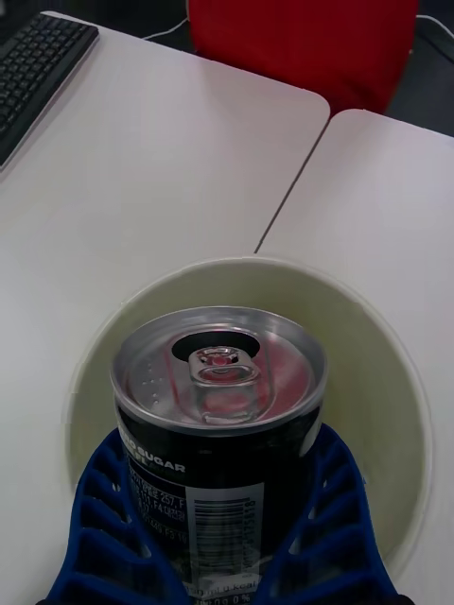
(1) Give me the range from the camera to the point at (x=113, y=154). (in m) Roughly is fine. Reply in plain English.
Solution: Roughly 0.57 metres from the viewpoint.
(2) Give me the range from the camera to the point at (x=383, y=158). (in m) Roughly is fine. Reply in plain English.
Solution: Roughly 0.52 metres from the viewpoint.
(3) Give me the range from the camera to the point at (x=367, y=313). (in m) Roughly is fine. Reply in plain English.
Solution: Roughly 0.22 metres from the viewpoint.
